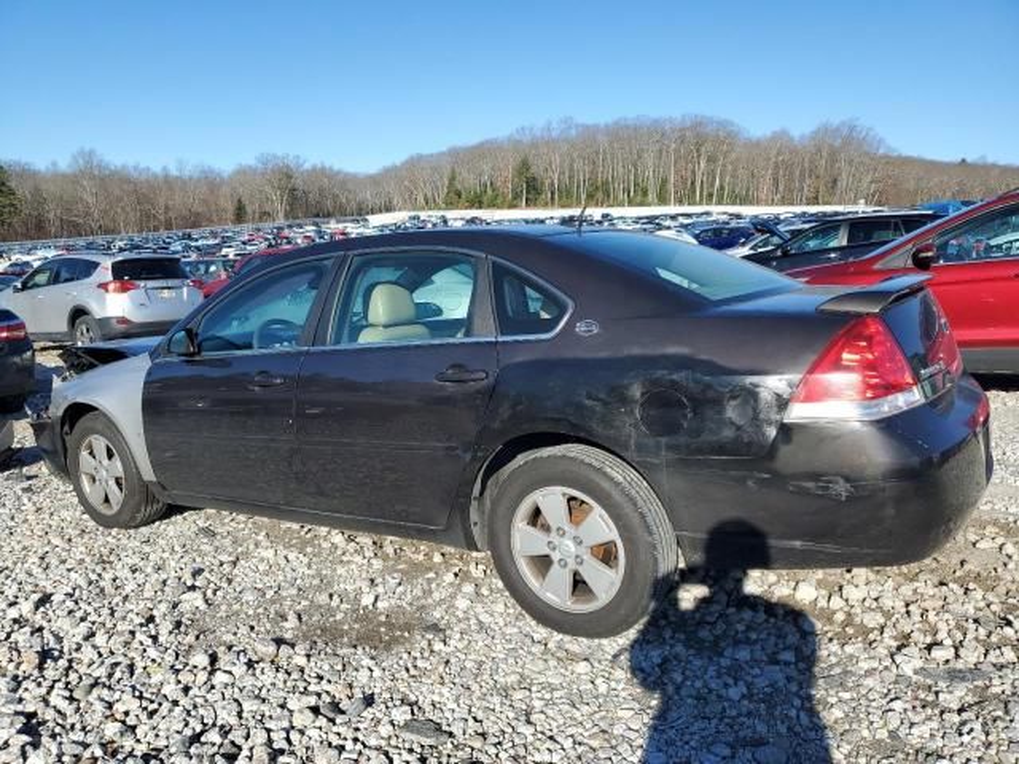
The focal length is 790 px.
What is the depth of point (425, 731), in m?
2.512
